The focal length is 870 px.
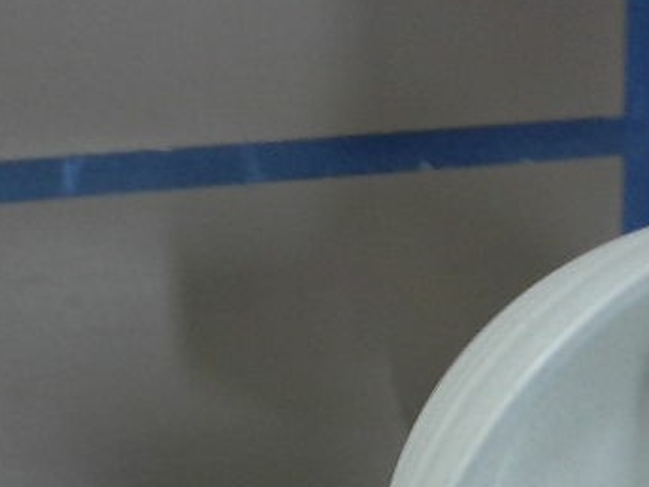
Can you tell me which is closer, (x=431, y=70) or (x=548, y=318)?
(x=548, y=318)

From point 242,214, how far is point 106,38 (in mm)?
50

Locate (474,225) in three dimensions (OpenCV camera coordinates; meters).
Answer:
(0.037, -0.004, 0.217)

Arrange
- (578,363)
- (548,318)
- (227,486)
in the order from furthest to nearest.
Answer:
1. (227,486)
2. (578,363)
3. (548,318)

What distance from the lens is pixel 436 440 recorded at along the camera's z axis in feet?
0.537

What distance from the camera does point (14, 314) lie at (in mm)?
209

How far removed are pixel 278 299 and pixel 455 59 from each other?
71 mm

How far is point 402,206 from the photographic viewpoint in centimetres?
21.5

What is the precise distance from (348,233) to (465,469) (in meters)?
0.080

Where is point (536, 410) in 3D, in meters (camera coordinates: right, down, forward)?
(0.049, 0.038, 0.200)

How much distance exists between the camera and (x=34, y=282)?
208mm

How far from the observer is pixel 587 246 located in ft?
0.723

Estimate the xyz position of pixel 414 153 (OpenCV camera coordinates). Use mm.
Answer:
(22, -22, 214)

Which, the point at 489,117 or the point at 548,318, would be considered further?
the point at 489,117

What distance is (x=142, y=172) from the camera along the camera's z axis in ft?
0.682

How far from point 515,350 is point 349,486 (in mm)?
80

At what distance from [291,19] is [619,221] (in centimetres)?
9.5

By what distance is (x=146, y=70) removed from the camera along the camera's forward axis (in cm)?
20.5

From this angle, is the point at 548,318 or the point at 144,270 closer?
the point at 548,318

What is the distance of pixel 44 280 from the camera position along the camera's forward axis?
8.21 inches

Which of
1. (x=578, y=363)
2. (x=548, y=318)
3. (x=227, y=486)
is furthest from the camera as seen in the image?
(x=227, y=486)

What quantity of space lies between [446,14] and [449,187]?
41mm

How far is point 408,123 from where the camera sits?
0.699 feet
